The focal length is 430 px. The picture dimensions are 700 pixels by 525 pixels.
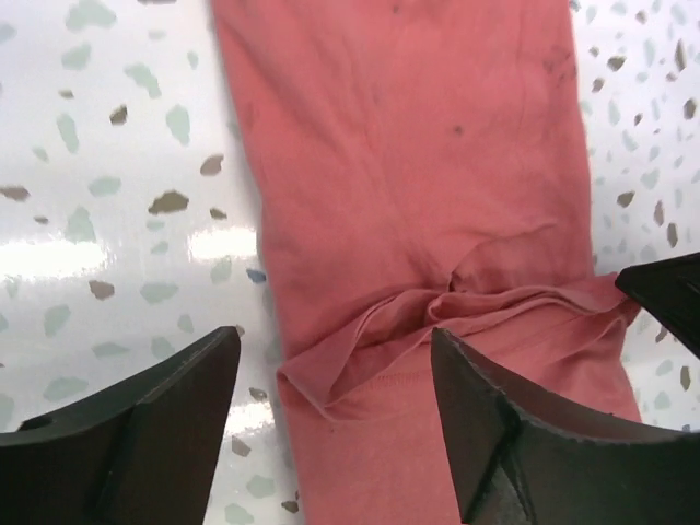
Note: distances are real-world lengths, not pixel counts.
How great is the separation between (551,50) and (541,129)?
6.0cm

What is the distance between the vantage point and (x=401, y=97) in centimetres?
25.2

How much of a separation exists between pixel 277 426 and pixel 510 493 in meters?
0.175

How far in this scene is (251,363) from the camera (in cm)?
22.6

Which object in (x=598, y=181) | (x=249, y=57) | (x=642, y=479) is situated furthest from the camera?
(x=598, y=181)

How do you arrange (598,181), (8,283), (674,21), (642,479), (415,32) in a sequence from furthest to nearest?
(674,21)
(598,181)
(415,32)
(8,283)
(642,479)

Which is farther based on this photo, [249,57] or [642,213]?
[642,213]

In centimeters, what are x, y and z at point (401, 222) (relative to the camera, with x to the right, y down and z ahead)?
(2.6, -2.6, 25.1)

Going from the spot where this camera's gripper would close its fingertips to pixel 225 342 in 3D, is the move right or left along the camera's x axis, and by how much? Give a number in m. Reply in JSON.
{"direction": "left", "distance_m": 0.033}

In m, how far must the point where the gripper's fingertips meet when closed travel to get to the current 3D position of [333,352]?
0.058

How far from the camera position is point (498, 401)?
0.084 m

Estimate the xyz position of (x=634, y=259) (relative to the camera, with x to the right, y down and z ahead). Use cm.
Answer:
(21.9, -0.5, 33.3)

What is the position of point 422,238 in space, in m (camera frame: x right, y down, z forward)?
(0.039, -0.016, 0.254)

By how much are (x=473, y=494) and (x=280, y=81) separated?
8.28 inches

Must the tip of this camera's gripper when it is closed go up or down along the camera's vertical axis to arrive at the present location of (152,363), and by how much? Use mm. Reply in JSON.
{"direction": "down", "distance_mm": 24}

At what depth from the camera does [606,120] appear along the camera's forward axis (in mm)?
326

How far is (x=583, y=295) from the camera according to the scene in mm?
255

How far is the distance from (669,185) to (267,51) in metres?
0.335

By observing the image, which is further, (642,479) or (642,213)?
(642,213)

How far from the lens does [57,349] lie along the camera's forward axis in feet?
0.639

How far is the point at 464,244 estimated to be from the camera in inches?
10.30

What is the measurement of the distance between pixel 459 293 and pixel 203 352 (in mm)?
158

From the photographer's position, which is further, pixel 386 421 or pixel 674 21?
pixel 674 21

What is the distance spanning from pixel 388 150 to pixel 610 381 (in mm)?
209

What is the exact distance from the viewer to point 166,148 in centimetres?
21.4

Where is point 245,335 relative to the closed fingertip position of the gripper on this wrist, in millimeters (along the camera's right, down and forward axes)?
(-51, 12, 77)

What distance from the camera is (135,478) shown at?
0.077 metres
